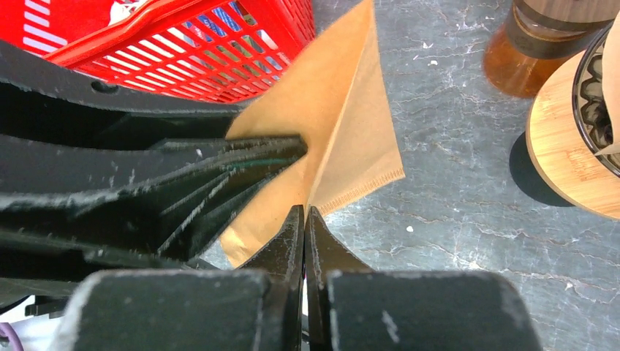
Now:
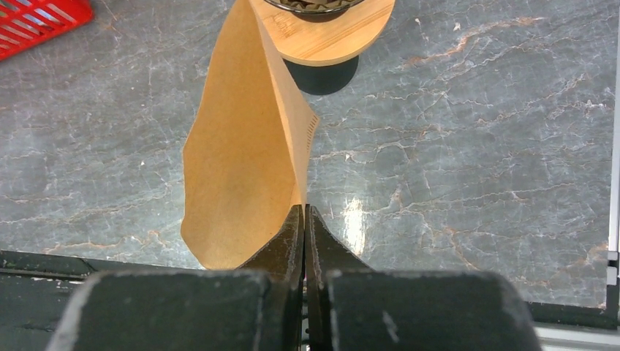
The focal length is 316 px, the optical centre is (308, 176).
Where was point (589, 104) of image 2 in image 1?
out of view
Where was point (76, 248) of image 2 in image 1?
hidden
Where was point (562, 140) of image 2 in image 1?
out of view
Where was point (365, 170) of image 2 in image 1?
[593, 311]
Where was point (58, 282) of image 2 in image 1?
hidden
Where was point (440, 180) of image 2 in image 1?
out of view
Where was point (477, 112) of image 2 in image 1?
out of view
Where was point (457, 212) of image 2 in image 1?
out of view
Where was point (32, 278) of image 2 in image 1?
hidden
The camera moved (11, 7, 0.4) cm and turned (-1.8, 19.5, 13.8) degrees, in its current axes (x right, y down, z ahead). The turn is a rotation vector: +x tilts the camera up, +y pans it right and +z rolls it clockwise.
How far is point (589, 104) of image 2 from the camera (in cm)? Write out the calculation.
In image 1: out of view, so can't triangulate
Depth: about 36.4 cm
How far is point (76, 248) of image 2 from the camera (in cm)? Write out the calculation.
In image 1: hidden, so can't triangulate
Depth: about 39.1 cm
